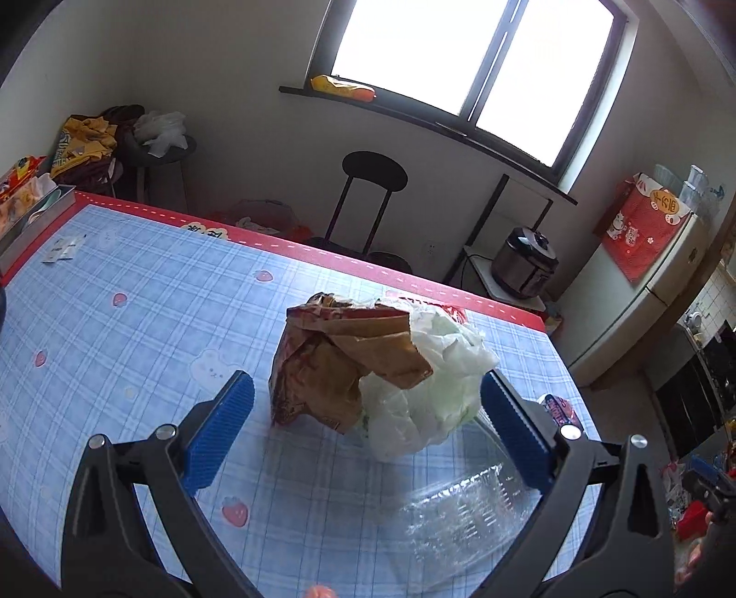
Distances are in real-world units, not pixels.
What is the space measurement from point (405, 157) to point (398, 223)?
335mm

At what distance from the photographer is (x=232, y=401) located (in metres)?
0.09

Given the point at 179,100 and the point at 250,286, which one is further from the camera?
the point at 179,100

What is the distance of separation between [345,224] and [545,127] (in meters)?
1.22

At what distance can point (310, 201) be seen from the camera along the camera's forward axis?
1.19m

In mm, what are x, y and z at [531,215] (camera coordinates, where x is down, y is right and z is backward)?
(-427, 874, -1298)

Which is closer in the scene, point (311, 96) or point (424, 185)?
point (311, 96)

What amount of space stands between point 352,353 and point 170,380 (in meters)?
0.21

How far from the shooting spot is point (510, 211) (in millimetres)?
1285

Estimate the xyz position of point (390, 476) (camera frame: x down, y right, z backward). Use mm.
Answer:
(187, 23, -249)

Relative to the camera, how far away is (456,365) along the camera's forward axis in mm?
234

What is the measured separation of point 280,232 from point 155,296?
855 mm

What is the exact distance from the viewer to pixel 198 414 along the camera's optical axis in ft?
0.24

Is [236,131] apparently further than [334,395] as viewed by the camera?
Yes

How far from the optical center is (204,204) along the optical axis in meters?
1.12

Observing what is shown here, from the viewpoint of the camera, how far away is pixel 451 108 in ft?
3.48

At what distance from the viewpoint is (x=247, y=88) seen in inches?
31.71
